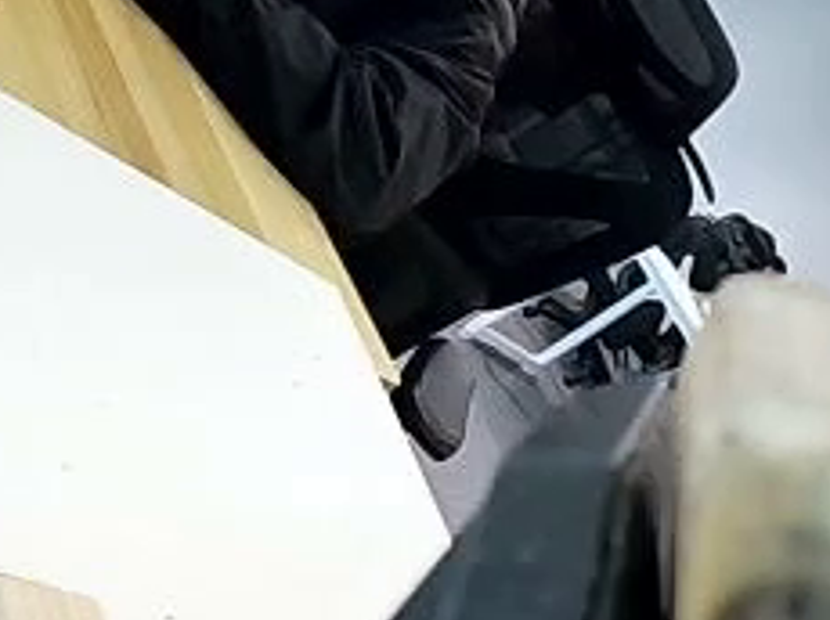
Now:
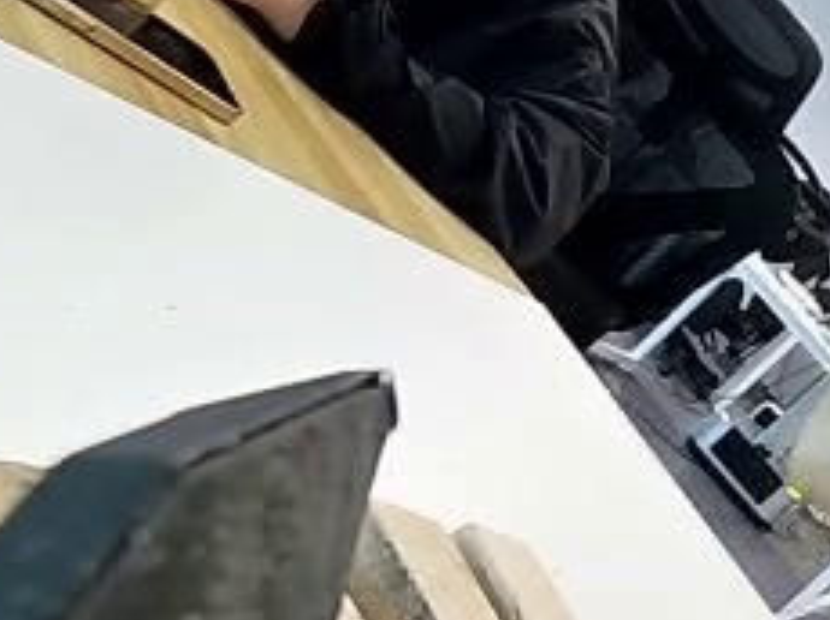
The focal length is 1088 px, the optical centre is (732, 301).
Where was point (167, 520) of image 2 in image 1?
on the gripper
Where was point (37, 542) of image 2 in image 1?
on the gripper
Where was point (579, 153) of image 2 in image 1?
[443, 116]
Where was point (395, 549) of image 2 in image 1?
out of view
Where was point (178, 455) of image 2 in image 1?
on the gripper
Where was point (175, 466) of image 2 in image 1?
on the gripper
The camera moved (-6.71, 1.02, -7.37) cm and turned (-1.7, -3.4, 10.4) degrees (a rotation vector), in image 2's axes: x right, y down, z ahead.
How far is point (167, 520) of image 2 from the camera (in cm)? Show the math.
Same point in image 1: it moves with the camera, so can't triangulate
Estimated depth ≈ 6.5 cm
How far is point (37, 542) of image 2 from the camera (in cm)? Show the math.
Same point in image 1: it moves with the camera, so can't triangulate
Estimated depth ≈ 6.2 cm
